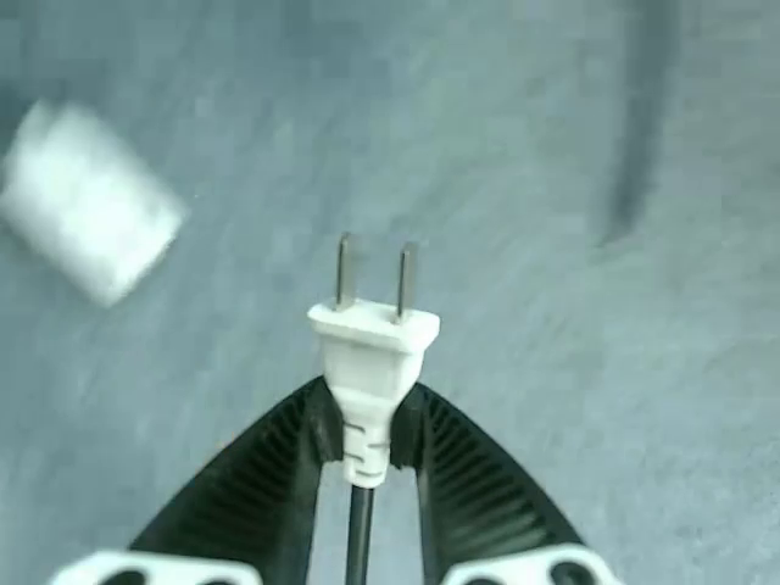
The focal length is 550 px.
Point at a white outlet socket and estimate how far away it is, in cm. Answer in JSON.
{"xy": [87, 201], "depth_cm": 19.9}
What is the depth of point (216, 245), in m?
0.21
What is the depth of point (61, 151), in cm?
19.6
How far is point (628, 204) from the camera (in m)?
0.23
